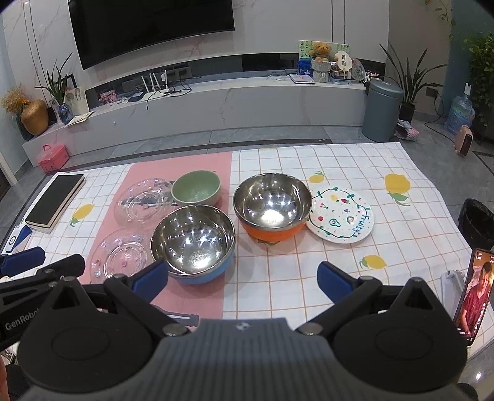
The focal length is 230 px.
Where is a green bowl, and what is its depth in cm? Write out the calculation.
Position in the image: (196, 188)
Edge pixels: (171, 188), (220, 187)
Size in the image = sqrt((220 - 171)**2 + (188 - 187)**2) = 49 px
Actual size ~ 10.0 cm
Depth = focal length * actual size / size in the image = 230 * 10.0 / 49 = 46.9 cm
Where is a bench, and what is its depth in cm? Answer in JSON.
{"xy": [411, 228], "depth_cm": 38.3}
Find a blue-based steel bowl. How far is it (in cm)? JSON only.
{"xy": [193, 241], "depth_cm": 36.7}
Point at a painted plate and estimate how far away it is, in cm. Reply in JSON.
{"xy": [341, 216], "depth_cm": 41.7}
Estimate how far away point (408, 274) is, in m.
0.317
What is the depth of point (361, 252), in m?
0.365
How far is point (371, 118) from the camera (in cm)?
132.1
